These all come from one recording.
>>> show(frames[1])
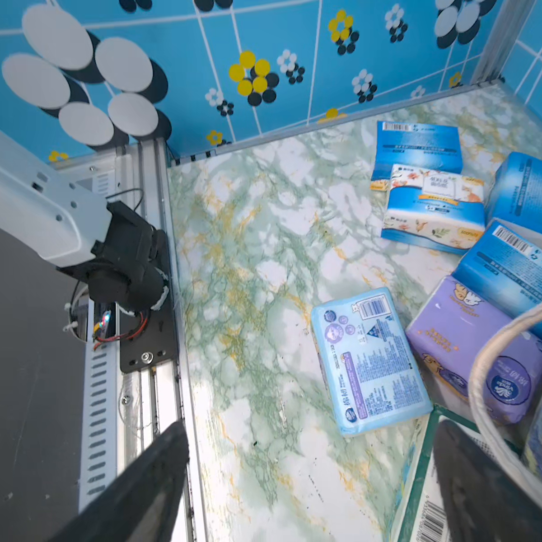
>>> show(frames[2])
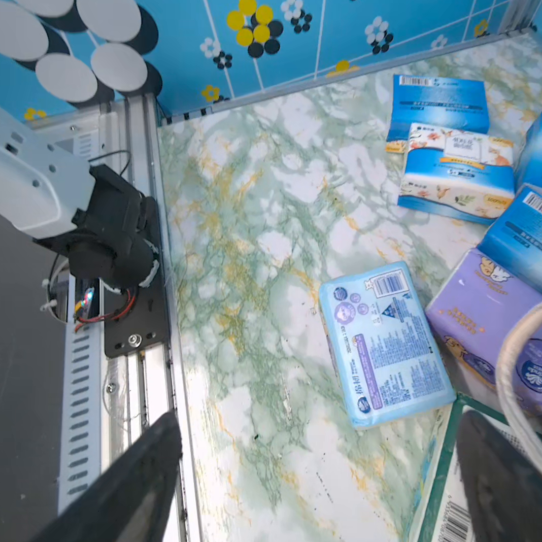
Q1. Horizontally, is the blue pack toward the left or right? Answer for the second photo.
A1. right

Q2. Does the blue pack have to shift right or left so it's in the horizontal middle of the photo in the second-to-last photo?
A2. left

